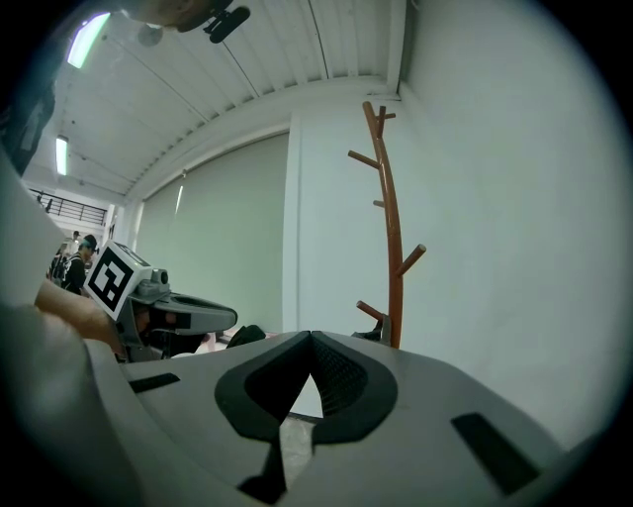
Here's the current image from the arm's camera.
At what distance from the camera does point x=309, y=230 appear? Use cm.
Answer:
81.5 cm.
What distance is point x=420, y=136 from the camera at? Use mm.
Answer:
That's 643 mm.
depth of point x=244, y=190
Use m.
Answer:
Close to 1.019 m.
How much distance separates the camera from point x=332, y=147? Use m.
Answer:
Approximately 0.796 m.
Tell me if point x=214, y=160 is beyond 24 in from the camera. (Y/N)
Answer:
Y.
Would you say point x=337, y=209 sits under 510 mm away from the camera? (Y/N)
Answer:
N.
